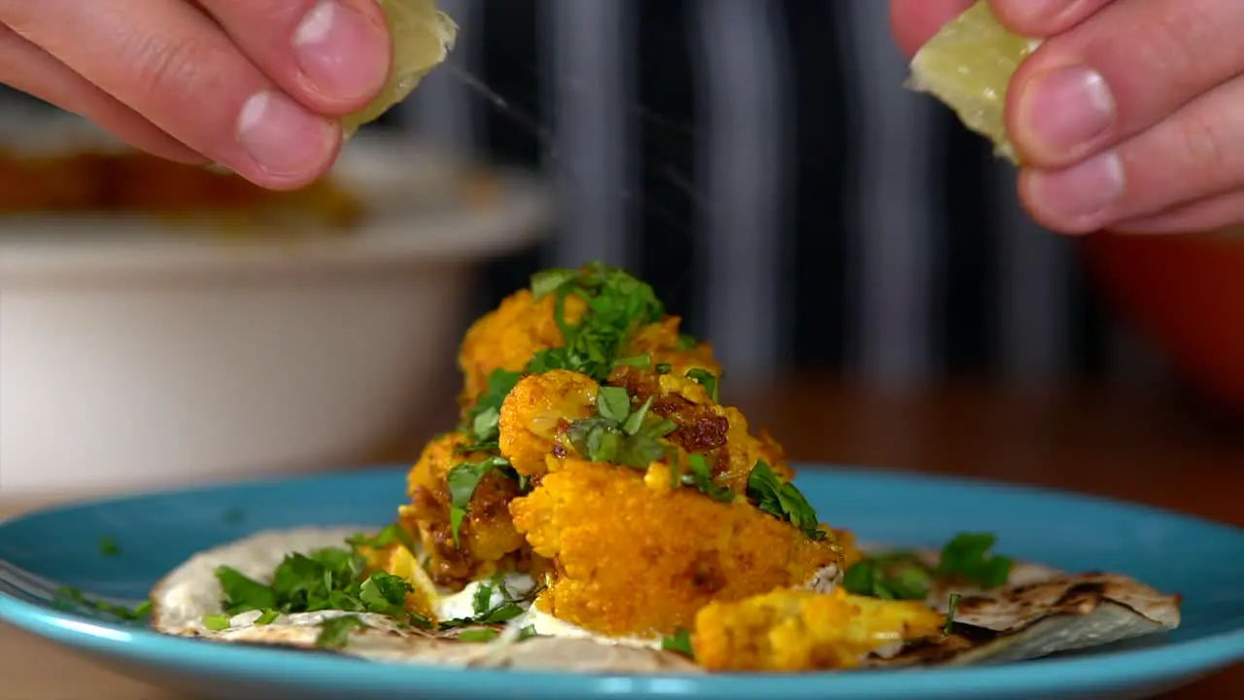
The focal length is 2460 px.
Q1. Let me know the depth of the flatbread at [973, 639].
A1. 0.357 m.

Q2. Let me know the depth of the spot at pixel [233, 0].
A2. 0.372 m.

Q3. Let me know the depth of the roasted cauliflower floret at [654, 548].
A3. 0.340 m.

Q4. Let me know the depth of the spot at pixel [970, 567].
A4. 0.423 m.

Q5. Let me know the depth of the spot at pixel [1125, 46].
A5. 0.401 m.

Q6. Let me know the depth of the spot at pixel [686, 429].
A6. 0.354 m.

